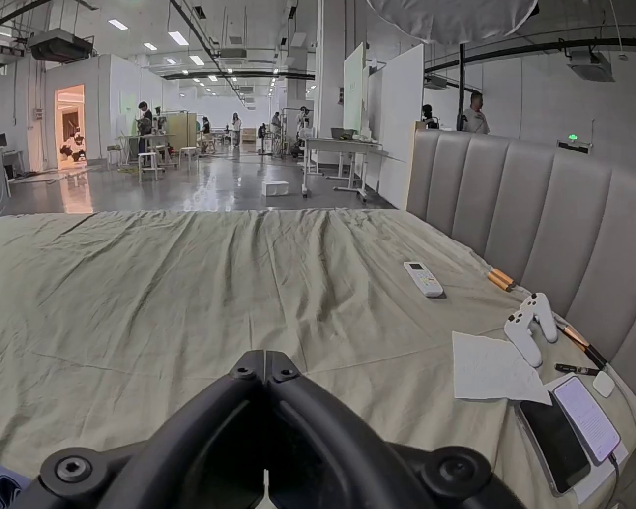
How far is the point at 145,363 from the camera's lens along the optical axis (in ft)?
1.029

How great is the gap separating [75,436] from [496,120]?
30.885ft

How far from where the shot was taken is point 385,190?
3.368 meters

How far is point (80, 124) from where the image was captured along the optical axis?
4766mm

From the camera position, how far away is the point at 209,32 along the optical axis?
573.3cm

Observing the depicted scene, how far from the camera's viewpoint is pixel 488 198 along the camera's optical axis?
0.709 meters

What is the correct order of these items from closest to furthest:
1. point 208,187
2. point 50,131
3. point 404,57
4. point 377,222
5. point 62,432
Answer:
point 62,432, point 377,222, point 404,57, point 208,187, point 50,131

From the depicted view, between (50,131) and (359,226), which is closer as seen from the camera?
(359,226)

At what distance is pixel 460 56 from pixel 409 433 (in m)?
1.631

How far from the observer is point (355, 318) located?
47.5 cm

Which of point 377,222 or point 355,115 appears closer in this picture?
point 377,222

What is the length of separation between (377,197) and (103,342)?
11.563ft

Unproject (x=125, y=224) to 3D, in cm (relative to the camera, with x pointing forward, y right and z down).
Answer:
(76.7, -63.2, -9.1)

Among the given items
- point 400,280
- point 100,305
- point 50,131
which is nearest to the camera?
point 100,305

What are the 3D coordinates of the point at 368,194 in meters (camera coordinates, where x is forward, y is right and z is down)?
(3.755, 0.713, -0.815)

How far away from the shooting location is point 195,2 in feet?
15.426

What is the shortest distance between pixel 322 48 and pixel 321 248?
5.931m

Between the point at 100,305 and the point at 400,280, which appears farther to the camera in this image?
the point at 400,280

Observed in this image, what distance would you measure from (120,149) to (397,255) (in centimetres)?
644.3

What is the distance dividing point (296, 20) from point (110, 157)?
569.3 centimetres

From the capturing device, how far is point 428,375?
14.40 inches

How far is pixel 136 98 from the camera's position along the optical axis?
18.714 ft

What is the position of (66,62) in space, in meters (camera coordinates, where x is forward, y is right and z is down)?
(3.785, -6.098, -4.864)
